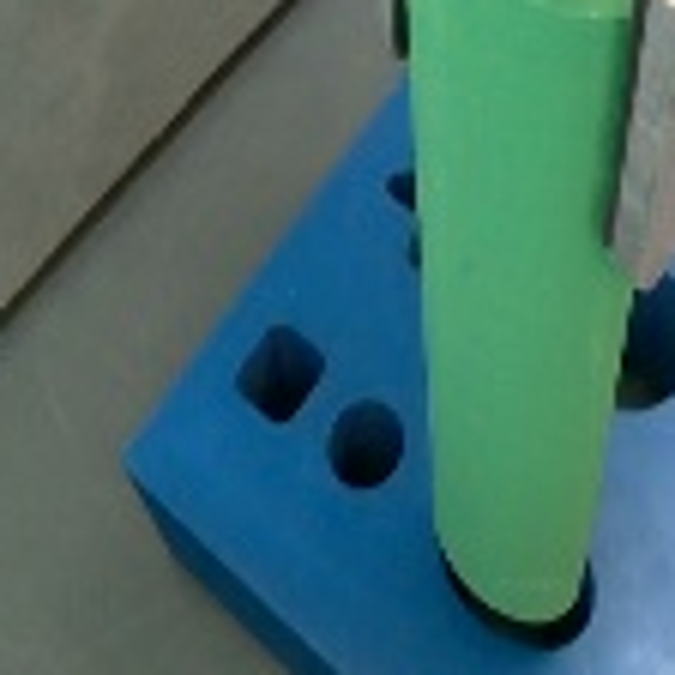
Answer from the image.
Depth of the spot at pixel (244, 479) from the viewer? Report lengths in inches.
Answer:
~10.9 inches.
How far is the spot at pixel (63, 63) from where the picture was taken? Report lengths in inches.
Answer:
~15.0 inches.
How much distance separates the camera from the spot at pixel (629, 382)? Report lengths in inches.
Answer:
~12.9 inches.
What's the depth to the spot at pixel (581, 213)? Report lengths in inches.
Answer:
~5.6 inches.
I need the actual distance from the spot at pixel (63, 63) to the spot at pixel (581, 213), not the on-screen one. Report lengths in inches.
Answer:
~11.2 inches.
